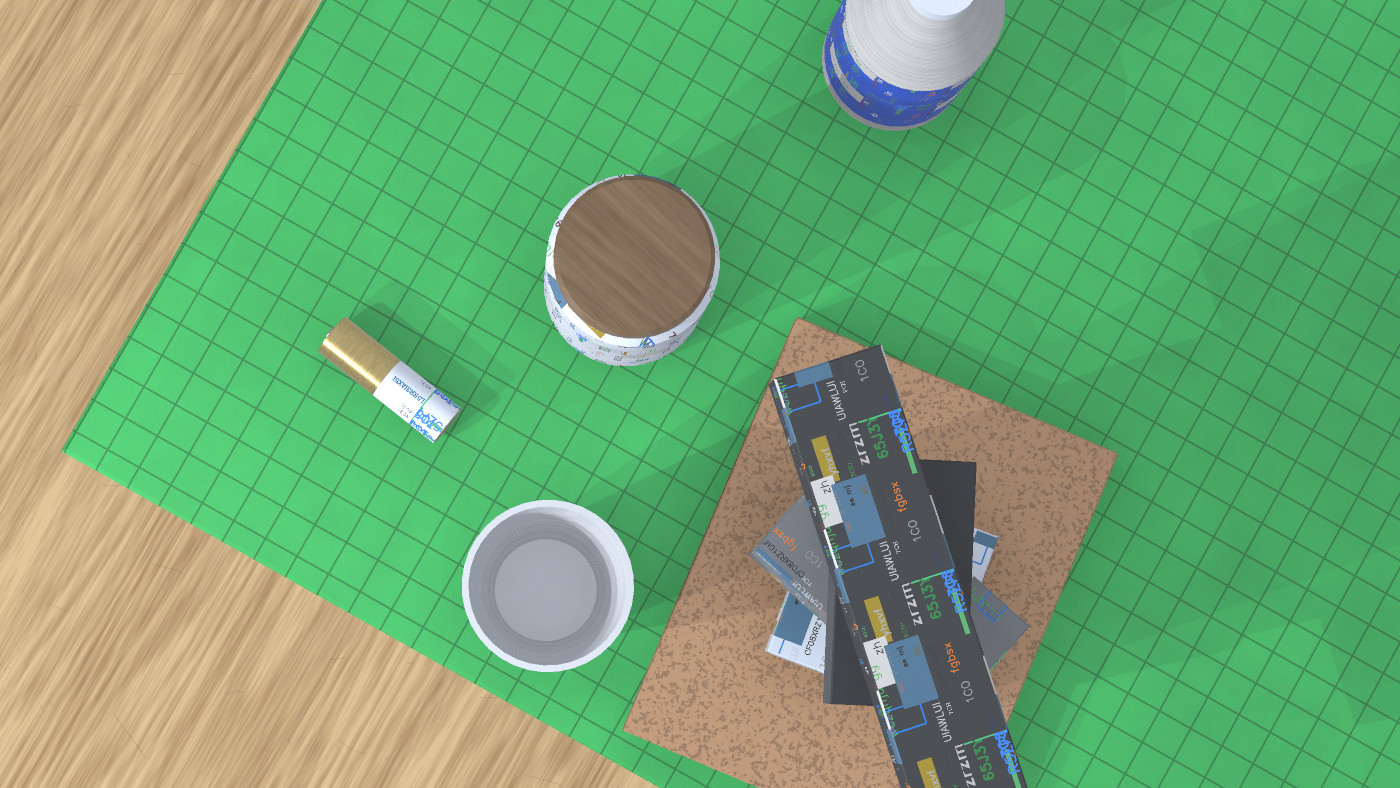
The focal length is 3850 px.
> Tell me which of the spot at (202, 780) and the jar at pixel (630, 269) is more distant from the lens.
spot at (202, 780)
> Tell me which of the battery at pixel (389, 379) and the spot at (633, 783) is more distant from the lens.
spot at (633, 783)
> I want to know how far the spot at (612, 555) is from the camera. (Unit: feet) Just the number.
5.7
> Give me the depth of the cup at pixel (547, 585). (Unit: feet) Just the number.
6.0
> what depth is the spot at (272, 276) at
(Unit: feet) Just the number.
6.0
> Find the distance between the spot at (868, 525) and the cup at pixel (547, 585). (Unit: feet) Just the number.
0.7
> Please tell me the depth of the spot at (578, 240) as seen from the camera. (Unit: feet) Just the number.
5.6
